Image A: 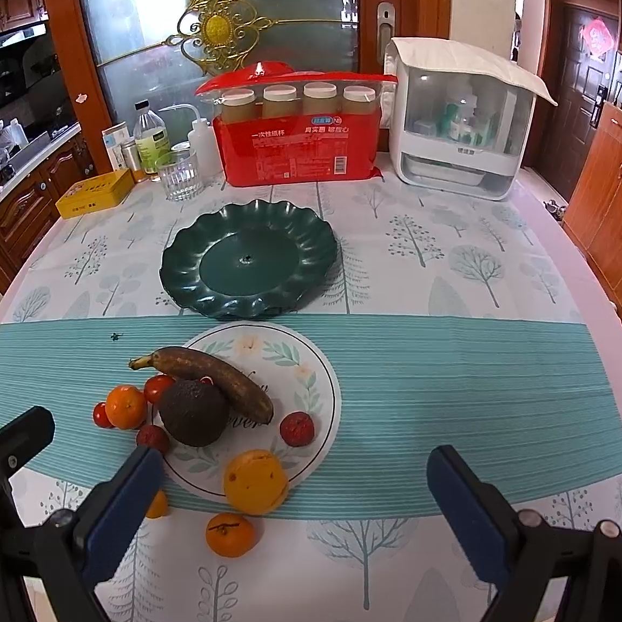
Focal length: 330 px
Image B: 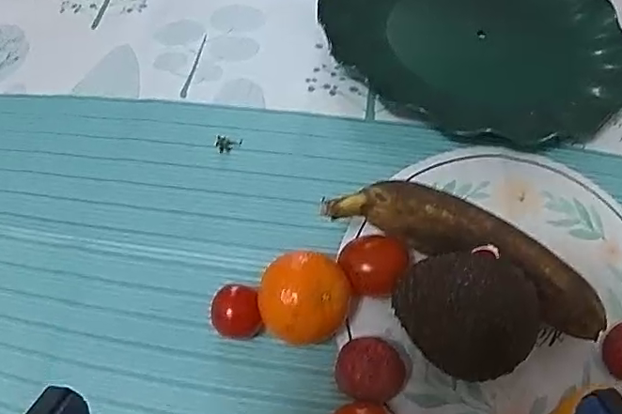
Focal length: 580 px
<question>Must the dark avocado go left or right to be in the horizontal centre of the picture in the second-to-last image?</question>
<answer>right</answer>
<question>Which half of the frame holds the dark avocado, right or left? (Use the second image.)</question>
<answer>right</answer>
